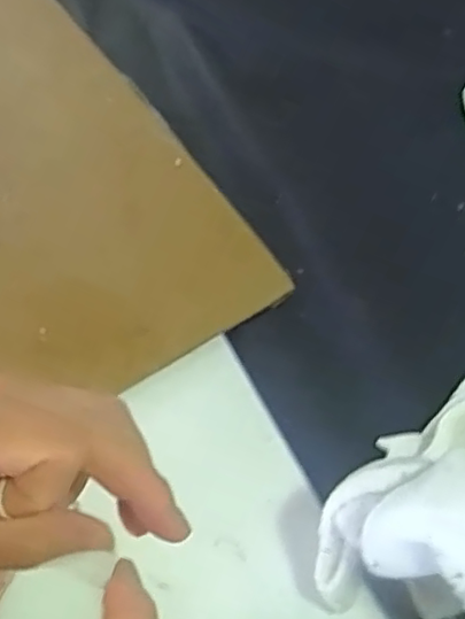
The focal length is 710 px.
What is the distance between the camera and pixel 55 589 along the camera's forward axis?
0.640ft

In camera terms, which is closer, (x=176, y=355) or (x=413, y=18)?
(x=176, y=355)

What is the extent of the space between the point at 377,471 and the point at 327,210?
25.1 cm

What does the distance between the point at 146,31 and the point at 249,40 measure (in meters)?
0.09

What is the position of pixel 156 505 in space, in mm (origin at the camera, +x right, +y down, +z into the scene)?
(-26, 67, 236)

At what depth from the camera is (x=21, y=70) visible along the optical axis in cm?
61.8

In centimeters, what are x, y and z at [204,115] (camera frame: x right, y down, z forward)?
(-2.3, -15.6, 60.9)

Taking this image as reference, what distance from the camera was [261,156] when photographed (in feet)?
1.93

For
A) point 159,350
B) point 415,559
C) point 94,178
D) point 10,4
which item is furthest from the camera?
point 10,4

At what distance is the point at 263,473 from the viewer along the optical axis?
17.42 inches

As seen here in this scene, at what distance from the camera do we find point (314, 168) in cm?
58.2

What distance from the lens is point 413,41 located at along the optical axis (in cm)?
67.5

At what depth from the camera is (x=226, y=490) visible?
0.44 m

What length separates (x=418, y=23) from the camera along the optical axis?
698 millimetres

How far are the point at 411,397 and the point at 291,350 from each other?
8.7 centimetres

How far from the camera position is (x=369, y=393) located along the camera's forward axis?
47.2 centimetres

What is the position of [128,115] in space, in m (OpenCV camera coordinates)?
(-0.083, -0.151, 0.588)

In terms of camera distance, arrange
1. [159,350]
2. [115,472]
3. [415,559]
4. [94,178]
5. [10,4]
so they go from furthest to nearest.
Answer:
1. [10,4]
2. [94,178]
3. [159,350]
4. [415,559]
5. [115,472]

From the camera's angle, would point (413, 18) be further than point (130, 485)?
Yes

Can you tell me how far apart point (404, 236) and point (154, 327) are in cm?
20.5

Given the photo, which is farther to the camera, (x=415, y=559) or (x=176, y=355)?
(x=176, y=355)

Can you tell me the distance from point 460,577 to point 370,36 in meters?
0.51

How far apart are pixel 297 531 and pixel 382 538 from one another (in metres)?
0.09
